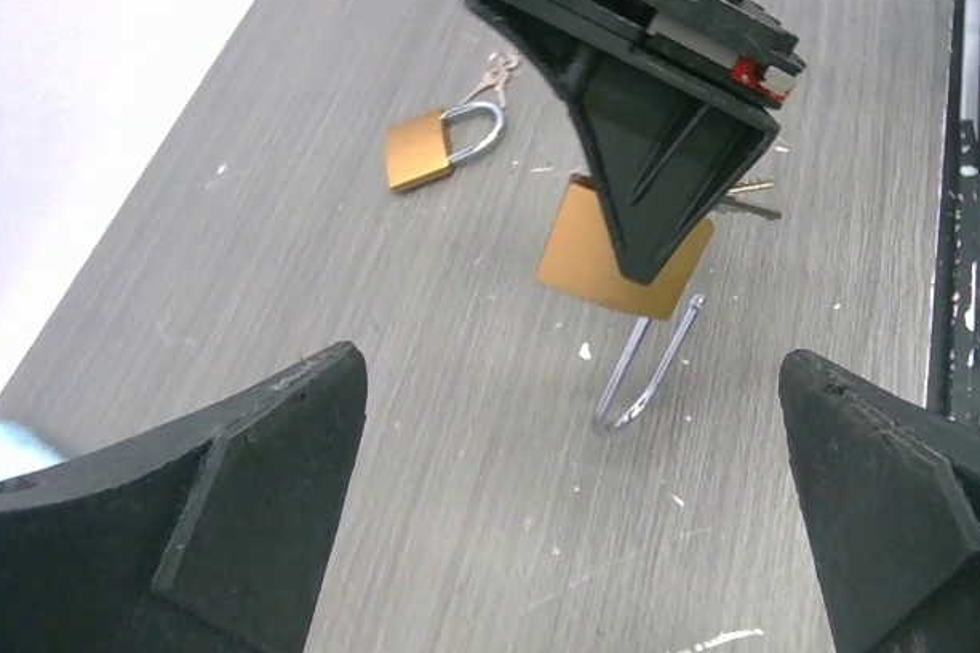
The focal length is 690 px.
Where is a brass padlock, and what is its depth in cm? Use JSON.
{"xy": [419, 157], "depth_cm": 53.7}
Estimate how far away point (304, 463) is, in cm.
11.5
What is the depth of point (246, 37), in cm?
73.1
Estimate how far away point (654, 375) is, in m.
0.41
